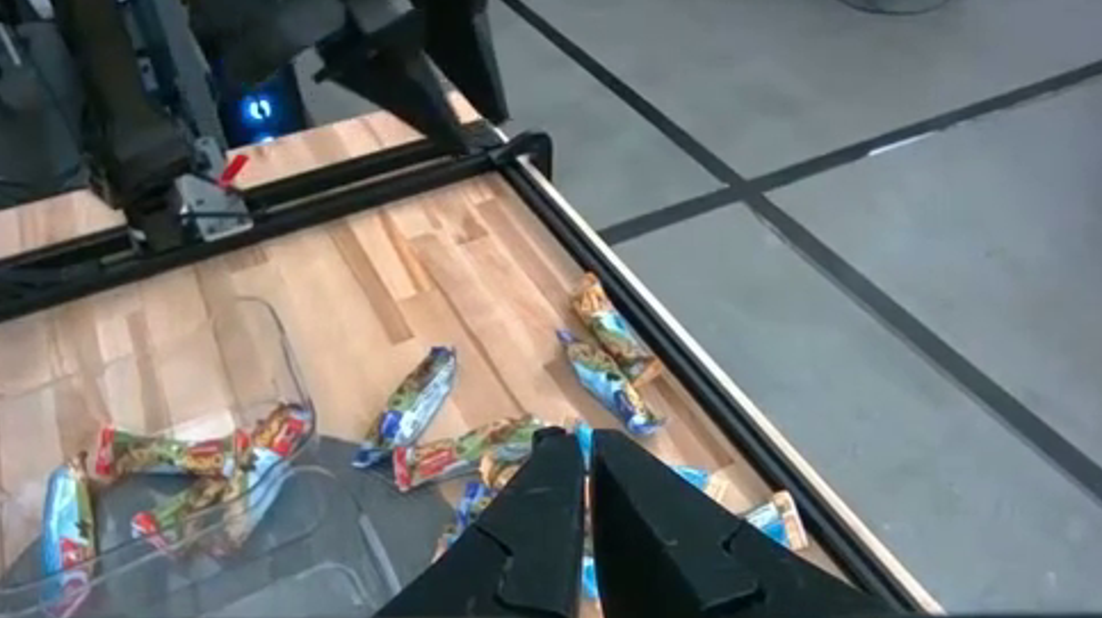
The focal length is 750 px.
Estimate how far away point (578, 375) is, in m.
0.649
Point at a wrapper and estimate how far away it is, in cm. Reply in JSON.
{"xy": [420, 395], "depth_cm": 62.2}
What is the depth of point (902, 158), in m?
2.398
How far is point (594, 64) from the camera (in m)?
2.812
